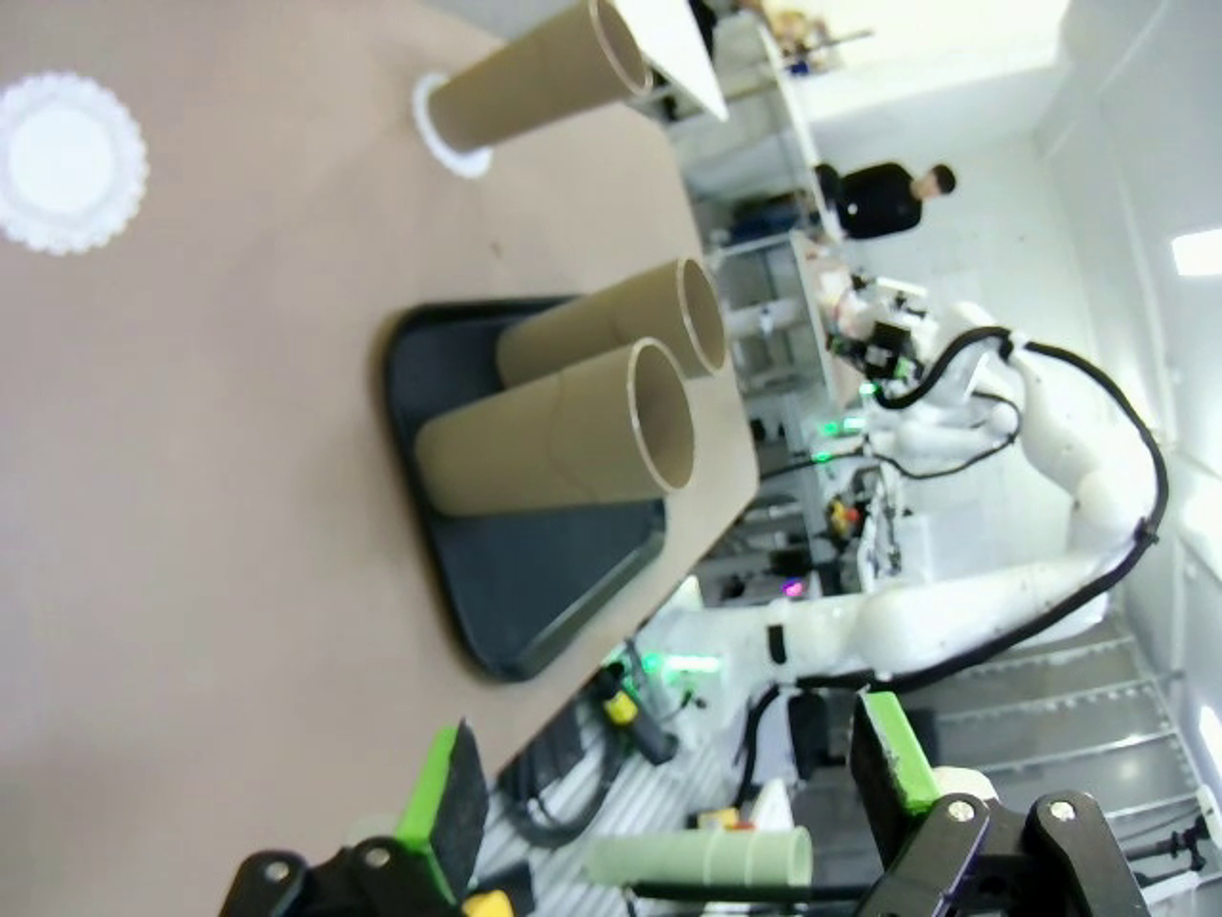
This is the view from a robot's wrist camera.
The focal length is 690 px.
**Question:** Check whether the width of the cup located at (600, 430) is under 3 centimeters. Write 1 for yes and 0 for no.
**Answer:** 0

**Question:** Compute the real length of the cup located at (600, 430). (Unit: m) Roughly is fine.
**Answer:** 0.17 meters

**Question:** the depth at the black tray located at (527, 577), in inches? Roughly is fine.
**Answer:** 20 inches

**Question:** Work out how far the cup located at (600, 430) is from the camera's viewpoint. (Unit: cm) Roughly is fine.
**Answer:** 34 centimeters

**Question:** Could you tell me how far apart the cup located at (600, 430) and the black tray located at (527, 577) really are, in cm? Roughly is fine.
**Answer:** 20 centimeters

